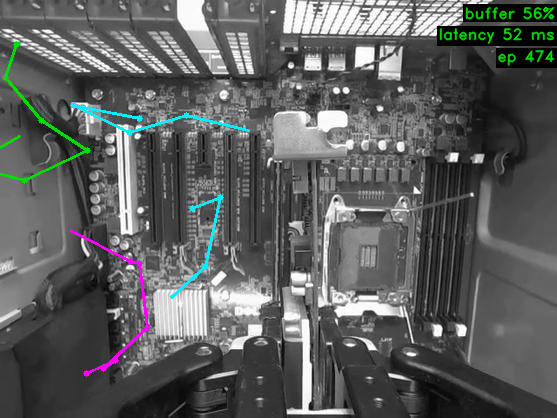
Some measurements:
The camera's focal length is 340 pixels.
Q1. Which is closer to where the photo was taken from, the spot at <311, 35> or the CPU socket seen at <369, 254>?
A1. the spot at <311, 35>

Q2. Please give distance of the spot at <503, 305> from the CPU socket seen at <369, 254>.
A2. roughly 105 millimetres

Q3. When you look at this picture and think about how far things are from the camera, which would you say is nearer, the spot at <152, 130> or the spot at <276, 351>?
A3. the spot at <276, 351>

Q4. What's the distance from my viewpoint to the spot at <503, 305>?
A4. roughly 256 millimetres

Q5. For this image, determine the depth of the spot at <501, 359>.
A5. roughly 256 millimetres

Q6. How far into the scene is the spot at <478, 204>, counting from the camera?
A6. roughly 288 millimetres

